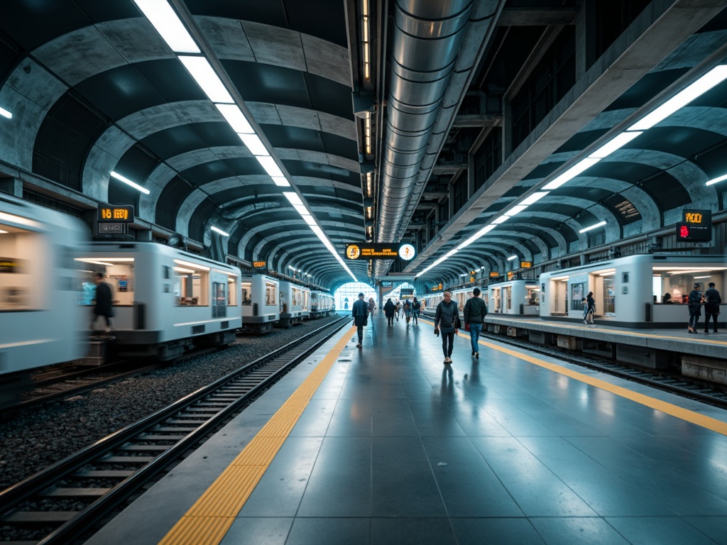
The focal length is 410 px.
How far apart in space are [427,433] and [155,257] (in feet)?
24.3

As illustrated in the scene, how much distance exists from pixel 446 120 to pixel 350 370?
554 centimetres

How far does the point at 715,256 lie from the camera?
12.4 metres

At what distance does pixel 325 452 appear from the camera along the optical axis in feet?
12.2

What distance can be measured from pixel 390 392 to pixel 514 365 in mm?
3839

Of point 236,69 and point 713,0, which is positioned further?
point 236,69

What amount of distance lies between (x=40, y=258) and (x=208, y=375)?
394 cm

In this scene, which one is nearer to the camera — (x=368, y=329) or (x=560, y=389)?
(x=560, y=389)

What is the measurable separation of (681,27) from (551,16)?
252 centimetres

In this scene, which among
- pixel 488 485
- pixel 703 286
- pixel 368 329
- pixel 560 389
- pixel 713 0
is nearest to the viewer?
pixel 488 485

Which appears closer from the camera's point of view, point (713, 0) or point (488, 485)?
point (488, 485)

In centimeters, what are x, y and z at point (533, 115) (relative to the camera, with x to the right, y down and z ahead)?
(412, -380, 967)

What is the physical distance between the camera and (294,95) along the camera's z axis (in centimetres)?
1251

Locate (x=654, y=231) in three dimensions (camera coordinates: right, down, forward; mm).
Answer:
(13521, -1897, 18411)

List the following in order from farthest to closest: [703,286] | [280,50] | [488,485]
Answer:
[703,286]
[280,50]
[488,485]

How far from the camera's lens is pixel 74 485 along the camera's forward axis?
11.5 ft

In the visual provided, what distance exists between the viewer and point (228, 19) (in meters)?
9.25

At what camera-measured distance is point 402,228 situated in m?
20.9

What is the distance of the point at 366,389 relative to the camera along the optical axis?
638cm

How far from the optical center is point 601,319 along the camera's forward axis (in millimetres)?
14619

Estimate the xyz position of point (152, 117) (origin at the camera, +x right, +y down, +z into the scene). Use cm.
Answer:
(-681, -501, 1334)

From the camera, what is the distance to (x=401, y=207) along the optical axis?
14580 mm

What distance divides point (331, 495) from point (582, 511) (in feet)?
5.52
